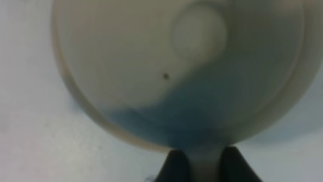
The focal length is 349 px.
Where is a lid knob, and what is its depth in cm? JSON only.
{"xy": [199, 33], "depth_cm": 15.3}
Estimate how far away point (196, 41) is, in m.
0.154
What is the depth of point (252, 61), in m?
0.157
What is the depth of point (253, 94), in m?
0.159
